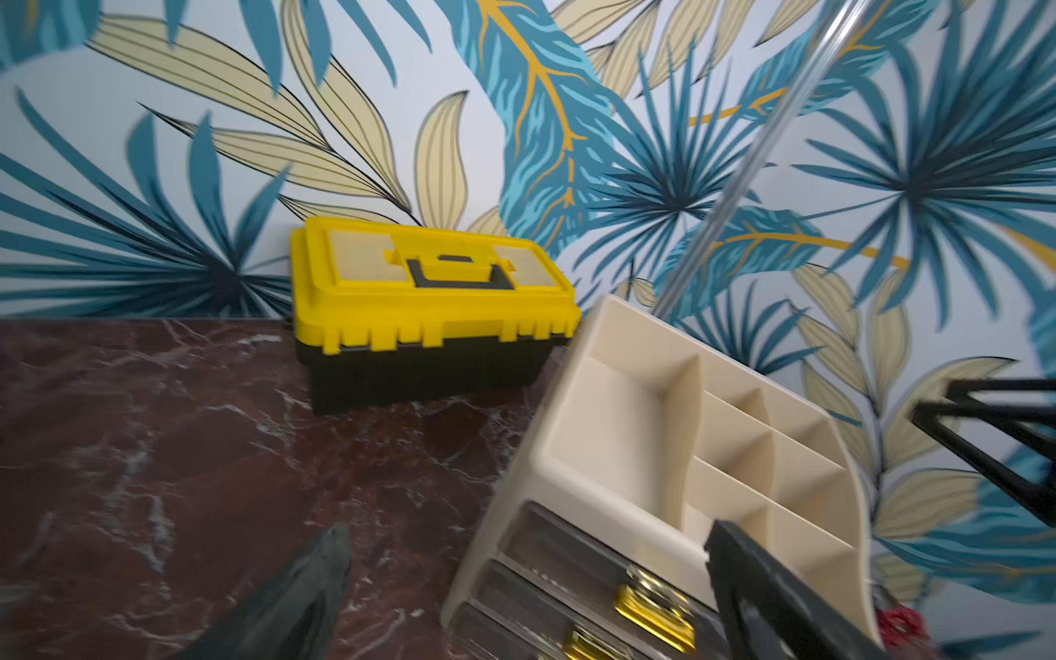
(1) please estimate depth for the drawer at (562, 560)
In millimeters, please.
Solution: 221 mm.
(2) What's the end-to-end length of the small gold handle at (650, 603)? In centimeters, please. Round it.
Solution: 5 cm.
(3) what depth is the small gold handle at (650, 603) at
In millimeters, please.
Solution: 211 mm.
